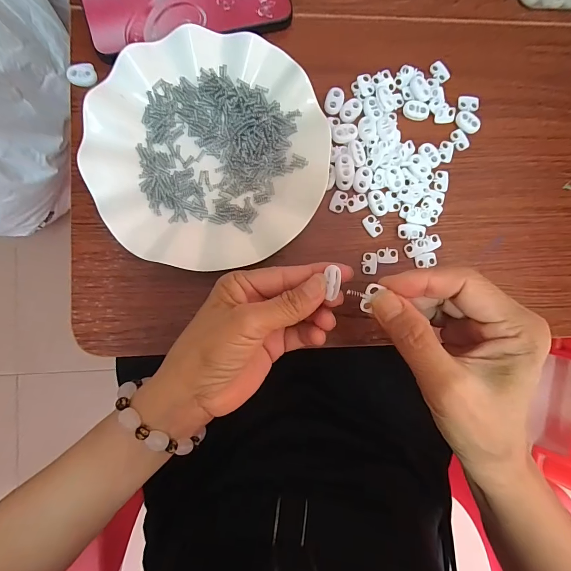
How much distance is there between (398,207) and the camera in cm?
28.9

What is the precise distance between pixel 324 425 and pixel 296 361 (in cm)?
8.3

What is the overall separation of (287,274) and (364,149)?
144 mm

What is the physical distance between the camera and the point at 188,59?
0.879 feet

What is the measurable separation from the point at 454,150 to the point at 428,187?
0.043 metres

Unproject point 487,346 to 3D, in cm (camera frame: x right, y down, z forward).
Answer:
(10.8, 3.3, 17.7)

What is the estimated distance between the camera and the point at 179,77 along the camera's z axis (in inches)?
10.59

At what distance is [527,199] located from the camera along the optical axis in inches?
11.94

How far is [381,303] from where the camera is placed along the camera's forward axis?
193mm

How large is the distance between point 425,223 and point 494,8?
0.689 feet

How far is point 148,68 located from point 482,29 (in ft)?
0.967

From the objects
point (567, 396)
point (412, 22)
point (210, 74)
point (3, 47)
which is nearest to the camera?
point (210, 74)

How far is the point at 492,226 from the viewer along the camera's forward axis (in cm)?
29.9

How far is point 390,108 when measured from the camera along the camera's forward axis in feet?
0.945

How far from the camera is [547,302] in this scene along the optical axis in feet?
0.981

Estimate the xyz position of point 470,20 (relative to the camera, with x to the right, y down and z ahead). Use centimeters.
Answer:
(16.7, -23.9, 30.0)

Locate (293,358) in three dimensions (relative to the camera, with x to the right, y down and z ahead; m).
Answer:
(0.010, 0.092, 0.422)

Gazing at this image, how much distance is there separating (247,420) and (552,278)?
34.0 centimetres

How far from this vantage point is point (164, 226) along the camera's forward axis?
0.264 meters

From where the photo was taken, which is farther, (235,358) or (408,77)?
(408,77)

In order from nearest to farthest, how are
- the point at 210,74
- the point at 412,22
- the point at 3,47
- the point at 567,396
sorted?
the point at 210,74, the point at 412,22, the point at 3,47, the point at 567,396

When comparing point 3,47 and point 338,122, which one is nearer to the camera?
point 338,122

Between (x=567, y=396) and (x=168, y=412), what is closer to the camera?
(x=168, y=412)
